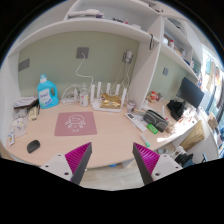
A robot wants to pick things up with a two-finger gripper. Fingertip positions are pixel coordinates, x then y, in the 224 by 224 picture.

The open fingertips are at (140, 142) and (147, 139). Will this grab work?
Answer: Yes

